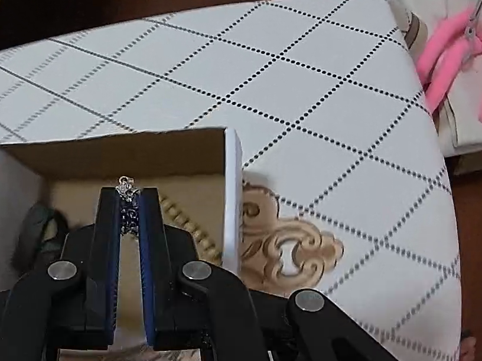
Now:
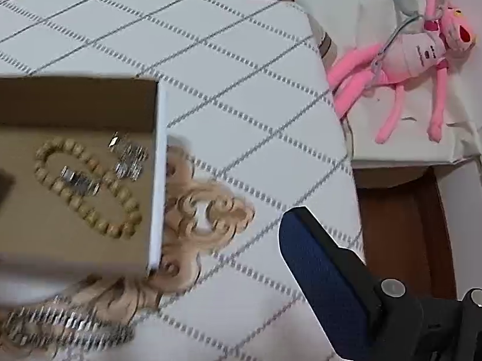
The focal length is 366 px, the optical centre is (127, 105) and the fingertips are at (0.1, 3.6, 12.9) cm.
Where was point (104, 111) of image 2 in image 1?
[177, 160]
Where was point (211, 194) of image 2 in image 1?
[297, 234]
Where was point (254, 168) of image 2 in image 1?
[342, 200]
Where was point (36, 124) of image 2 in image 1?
[115, 174]
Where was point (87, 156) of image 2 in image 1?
[167, 205]
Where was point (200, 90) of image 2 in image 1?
[281, 117]
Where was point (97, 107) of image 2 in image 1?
[169, 156]
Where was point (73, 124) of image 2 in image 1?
[150, 173]
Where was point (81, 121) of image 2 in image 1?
[157, 170]
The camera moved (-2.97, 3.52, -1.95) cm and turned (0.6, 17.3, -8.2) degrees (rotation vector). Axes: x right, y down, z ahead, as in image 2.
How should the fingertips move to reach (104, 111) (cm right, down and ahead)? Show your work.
In image 1: (177, 160)
Lens distortion: small
Corrected for the turn = (177, 160) rotated by (-0.6, -17.3, 8.2) degrees = (57, 163)
Parallax in y = 163 - 111 = 52 px
Pixels from centre = 163 - 105 = 58 px
Depth = (focal length * move down - pixels from centre * move ahead) / parallax = (366 * 3.52 - 58 * (-1.95)) / 52 = (1288.32 - (-113.1)) / 52 = 1401.42 / 52 = 27.0 cm
Right of the camera = (x - centre x) * depth / focal length = (104 - 127) * 27.0 / 366 = -1.7 cm
Down from the camera = (y - centre y) * depth / focal length = (111 - 105) * 27.0 / 366 = 0.4 cm
From the fingertips = (right, down, depth) - fingertips = (-1.7, 0.4, 27.0) - (0.1, 3.6, 12.9) = (-1.8, -3.2, 14.1) cm
If I closed now, would that point be between the fingertips? no
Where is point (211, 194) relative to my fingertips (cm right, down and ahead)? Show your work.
In image 1: (297, 234)
Lens distortion: too large to triangulate
Depth ≈ 26.2 cm
Right of the camera ≈ 6.2 cm
Down from the camera ≈ 6.7 cm
From the fingertips = (right, down, depth) - fingertips = (6.2, 6.7, 26.2) - (0.1, 3.6, 12.9) = (6.1, 3.1, 13.3) cm
If I closed now, would that point be between the fingertips? no
